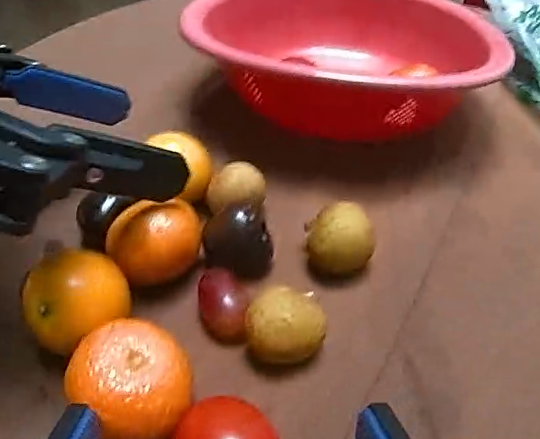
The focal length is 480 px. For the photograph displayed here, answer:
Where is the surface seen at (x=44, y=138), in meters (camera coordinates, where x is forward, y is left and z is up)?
(0.118, 0.060, 0.023)

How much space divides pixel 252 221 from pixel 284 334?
45mm

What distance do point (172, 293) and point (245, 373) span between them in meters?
0.044

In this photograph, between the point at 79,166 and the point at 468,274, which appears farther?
the point at 468,274

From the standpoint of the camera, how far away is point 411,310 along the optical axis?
181mm

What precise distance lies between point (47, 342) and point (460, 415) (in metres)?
0.144

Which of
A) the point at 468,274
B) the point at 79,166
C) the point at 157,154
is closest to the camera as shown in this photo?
the point at 79,166

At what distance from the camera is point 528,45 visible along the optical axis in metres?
0.260

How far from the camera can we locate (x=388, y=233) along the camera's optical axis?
211 mm

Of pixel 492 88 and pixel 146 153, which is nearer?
pixel 146 153

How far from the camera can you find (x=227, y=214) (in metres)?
0.174

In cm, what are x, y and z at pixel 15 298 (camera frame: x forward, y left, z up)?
(18.0, 10.7, -3.1)

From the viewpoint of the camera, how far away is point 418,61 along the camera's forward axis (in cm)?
29.8

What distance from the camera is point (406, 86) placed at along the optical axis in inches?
7.49

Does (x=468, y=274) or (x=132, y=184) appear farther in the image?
(x=468, y=274)

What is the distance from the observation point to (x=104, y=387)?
119mm

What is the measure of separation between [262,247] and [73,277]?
0.068 meters

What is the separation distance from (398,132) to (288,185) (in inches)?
2.38

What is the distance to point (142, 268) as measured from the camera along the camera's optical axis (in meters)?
0.170

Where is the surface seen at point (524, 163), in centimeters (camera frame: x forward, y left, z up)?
(25.8, -15.3, 3.8)

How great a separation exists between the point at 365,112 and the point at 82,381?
16.2cm

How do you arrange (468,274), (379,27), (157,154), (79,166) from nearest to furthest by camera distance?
(79,166) → (157,154) → (468,274) → (379,27)

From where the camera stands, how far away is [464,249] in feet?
0.681
